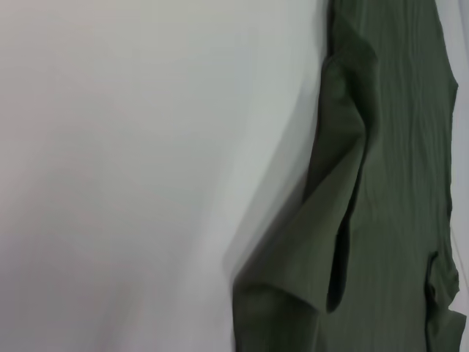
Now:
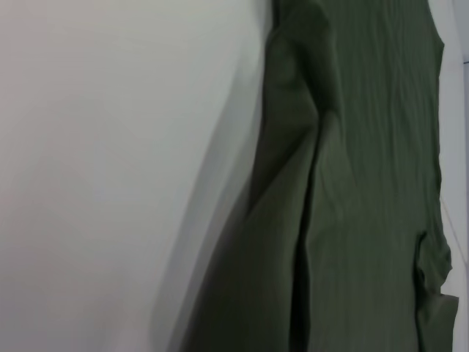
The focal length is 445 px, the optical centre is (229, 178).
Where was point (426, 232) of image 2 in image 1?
[437, 252]
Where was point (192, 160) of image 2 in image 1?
[272, 150]
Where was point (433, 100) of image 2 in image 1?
[446, 134]
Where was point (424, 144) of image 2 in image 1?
[438, 172]
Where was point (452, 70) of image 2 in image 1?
[463, 110]
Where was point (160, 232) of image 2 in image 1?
[252, 199]
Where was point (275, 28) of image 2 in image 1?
[330, 56]
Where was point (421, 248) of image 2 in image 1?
[432, 266]
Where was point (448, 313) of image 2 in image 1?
[456, 328]
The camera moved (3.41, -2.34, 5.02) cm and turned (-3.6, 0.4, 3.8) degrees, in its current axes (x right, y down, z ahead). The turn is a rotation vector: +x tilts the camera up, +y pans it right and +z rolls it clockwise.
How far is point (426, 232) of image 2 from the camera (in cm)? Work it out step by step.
Match in image 1: (437, 252)
Lens distortion: small
Without the rotation = (437, 252) rotated by (3.6, -0.4, -3.8) degrees = (435, 210)
Disparity in y = 210 - 232 = -22 px
Pixels from centre = 210 - 178 = 32 px
Depth = (focal length · move down - pixels from centre · move ahead) / disparity = (445 · (-2.34) - 32 · 5.02) / (-22) = (-1041.3 - 160.64) / (-22) = -1201.94 / (-22) = 54.6 cm
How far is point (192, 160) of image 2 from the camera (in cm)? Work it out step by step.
Match in image 1: (272, 150)
Lens distortion: small
Without the rotation = (272, 150) rotated by (3.6, -0.4, -3.8) degrees = (266, 119)
Disparity in x = 266 - 192 = 74 px
Pixels from centre = 266 - 229 = 37 px
Depth = (focal length · move right - pixels from centre · move ahead) / disparity = (445 · 3.41 - 37 · 5.02) / 74 = (1517.45 - 185.74) / 74 = 1331.71 / 74 = 18.0 cm
